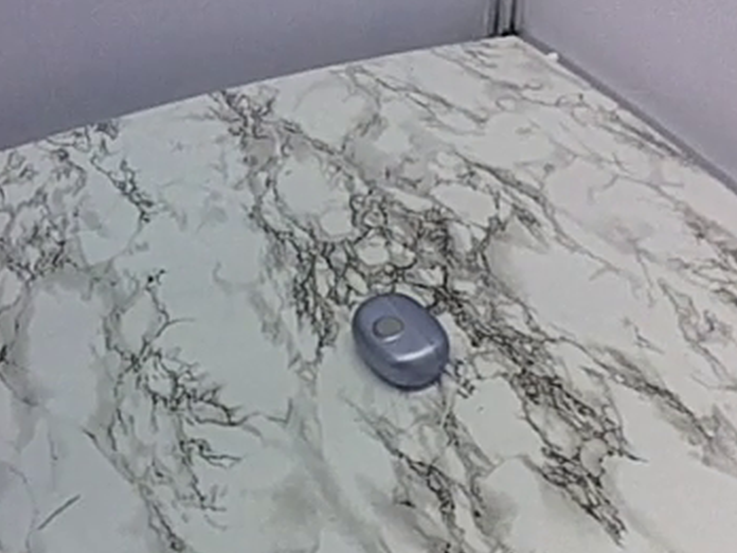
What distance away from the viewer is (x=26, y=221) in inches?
21.02

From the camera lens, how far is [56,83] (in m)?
0.675

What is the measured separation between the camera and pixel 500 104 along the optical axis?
68.5 centimetres

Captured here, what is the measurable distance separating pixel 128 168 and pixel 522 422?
38.5 centimetres

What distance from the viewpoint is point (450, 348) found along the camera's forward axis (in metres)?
0.443

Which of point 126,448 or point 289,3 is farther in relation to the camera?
point 289,3

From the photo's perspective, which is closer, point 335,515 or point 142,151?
point 335,515

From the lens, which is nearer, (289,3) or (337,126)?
(337,126)

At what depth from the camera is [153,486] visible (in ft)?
1.177

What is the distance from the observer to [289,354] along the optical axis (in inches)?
17.08

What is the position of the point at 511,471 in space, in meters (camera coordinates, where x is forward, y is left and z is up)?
(0.377, -0.078, -0.102)

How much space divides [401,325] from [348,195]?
0.170 metres

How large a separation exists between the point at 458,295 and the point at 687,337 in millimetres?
158

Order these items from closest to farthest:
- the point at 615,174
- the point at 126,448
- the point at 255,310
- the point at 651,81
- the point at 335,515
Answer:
1. the point at 335,515
2. the point at 126,448
3. the point at 255,310
4. the point at 615,174
5. the point at 651,81

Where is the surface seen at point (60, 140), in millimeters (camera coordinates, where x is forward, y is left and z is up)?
(629, 281, 131)

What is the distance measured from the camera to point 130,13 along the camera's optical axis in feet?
2.214

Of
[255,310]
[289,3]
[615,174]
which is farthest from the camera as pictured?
[289,3]

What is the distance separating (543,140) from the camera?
0.638 meters

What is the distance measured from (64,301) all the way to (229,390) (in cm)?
14.6

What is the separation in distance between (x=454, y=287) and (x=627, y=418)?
144mm

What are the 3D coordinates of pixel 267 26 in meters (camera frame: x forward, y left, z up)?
(0.759, 0.102, 0.272)

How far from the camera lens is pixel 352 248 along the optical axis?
510mm

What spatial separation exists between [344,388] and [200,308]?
114mm
